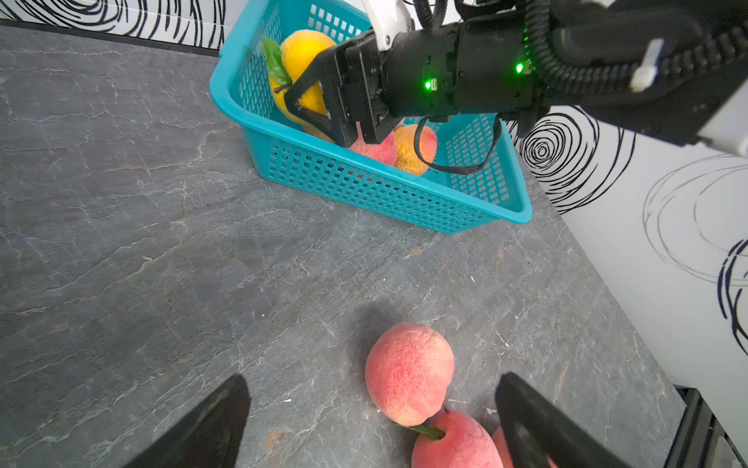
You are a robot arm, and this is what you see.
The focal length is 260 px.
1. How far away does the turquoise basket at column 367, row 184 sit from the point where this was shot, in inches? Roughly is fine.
Seen from the camera, the turquoise basket at column 367, row 184 lies at a depth of 11in.
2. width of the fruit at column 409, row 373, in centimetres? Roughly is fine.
To grasp the fruit at column 409, row 373, the gripper must open about 7cm.
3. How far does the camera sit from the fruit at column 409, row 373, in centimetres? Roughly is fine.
Seen from the camera, the fruit at column 409, row 373 lies at a depth of 21cm.
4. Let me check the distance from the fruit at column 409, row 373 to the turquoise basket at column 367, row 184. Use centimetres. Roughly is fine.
The fruit at column 409, row 373 and the turquoise basket at column 367, row 184 are 17cm apart.
